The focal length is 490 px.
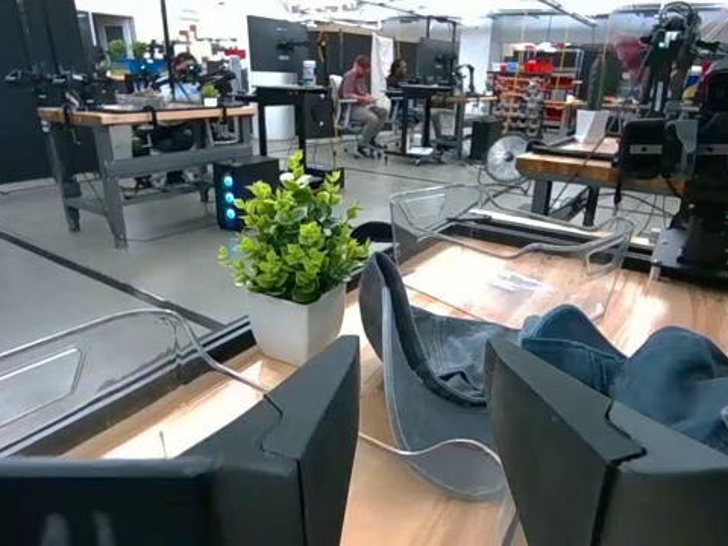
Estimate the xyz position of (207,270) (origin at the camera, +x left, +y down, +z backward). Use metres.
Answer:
(0.926, -0.013, -2.956)

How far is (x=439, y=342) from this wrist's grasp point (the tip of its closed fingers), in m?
0.381

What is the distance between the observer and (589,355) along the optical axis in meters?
0.363

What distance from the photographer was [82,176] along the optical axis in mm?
3532

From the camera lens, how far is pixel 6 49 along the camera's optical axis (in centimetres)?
385.4

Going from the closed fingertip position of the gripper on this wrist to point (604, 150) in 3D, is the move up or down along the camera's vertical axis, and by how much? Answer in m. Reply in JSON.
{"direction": "up", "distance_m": 0.495}

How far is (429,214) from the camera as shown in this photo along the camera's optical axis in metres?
0.769

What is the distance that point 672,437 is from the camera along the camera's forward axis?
0.205ft

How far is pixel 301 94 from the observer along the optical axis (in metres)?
4.308

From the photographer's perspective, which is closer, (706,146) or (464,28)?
(706,146)

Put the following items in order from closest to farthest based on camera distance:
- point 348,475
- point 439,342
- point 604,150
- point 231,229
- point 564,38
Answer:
1. point 348,475
2. point 439,342
3. point 604,150
4. point 231,229
5. point 564,38

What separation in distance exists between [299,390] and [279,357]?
393 mm

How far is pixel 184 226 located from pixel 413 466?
3.684 m

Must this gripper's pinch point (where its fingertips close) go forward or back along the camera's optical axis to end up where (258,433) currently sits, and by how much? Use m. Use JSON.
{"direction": "back", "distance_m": 0.045}

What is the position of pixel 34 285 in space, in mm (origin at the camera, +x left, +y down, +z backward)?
(1776, 70, -2714)

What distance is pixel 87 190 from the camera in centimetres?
356.4

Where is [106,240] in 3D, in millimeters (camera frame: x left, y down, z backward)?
(1763, -224, -3449)

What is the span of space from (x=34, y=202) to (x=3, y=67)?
3.488ft

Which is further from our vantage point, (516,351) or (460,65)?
(460,65)

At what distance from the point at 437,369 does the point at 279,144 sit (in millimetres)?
4712

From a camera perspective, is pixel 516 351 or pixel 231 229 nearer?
pixel 516 351

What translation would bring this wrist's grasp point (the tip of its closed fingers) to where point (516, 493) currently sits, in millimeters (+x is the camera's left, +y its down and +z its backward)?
(-12, 20, 21)

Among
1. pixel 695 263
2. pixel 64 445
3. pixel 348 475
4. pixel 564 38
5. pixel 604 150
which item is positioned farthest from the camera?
pixel 564 38

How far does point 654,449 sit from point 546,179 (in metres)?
1.865

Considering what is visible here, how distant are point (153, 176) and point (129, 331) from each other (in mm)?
1793

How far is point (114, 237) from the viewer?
3.354m

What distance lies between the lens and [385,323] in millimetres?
357
